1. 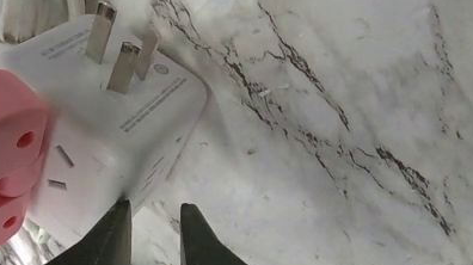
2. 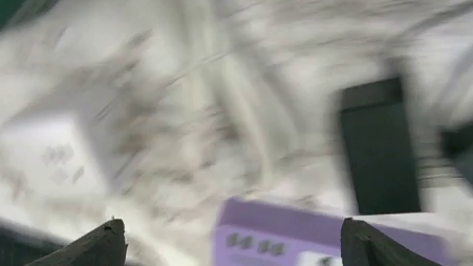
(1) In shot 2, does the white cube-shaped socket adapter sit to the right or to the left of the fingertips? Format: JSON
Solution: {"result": "left"}
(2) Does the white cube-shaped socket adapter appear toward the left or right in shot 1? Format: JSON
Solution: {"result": "left"}
